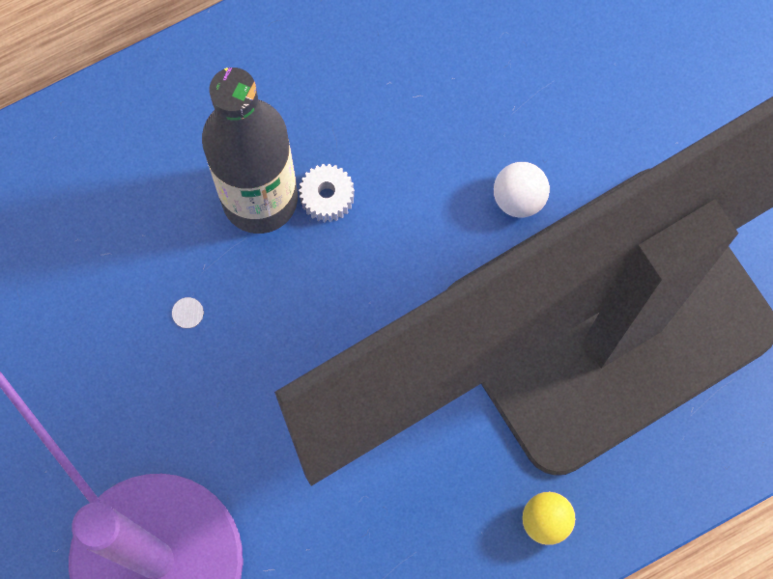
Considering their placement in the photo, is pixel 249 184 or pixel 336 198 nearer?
pixel 249 184

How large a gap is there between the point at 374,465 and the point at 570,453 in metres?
0.147

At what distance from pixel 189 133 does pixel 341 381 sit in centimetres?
49.4

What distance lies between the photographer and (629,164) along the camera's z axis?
1.252 m

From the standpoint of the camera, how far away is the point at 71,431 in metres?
1.199

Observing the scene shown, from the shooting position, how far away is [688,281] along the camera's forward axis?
101.9cm

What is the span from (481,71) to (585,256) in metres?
0.417

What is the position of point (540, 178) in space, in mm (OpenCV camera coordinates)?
(117, -85, 1209)

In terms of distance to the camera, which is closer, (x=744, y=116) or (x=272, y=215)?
(x=744, y=116)

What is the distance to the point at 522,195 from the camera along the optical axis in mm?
1203

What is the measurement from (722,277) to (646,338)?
0.271 feet

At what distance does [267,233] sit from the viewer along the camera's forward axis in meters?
1.237

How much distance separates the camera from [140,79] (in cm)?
126.8

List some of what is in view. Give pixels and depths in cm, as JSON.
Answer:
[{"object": "bottle", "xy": [248, 154], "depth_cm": 108.2}]

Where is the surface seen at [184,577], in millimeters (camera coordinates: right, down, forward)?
(-147, 210, 1159)

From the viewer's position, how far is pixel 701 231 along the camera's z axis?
3.107 ft

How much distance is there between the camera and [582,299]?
1.025 metres

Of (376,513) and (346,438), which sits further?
(376,513)
